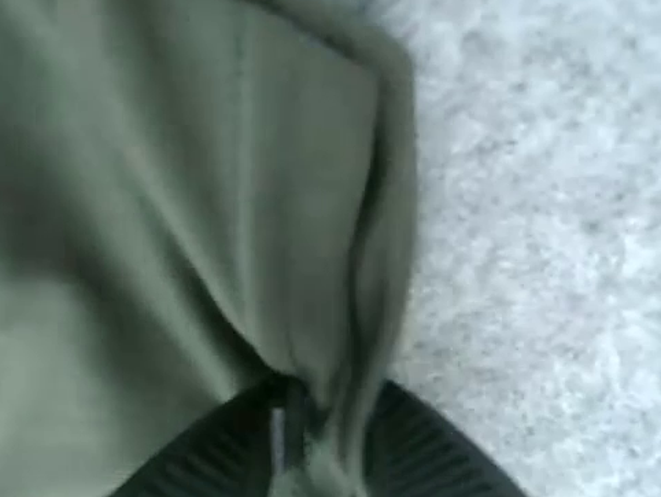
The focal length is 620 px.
Prompt: How much distance separates the camera from the spot at pixel (x=427, y=374) (metres)?
Response: 0.120

Prompt: What's the straight distance from the spot at pixel (x=513, y=203) over to the spot at pixel (x=362, y=430) (metres)?
Response: 0.048

Prompt: Work out how far the spot at pixel (x=513, y=203) is from the camera's viewpoint. Use metres.
Response: 0.104

Prompt: Let me know the depth of the spot at pixel (x=362, y=430). Use metres.
Response: 0.111

Prompt: The spot at pixel (x=349, y=147) and the spot at pixel (x=307, y=95): distance (metres)?
Response: 0.010

Prompt: Is the spot at pixel (x=601, y=188) in excess of 0.2 m from the lens? (yes/no)
Response: No

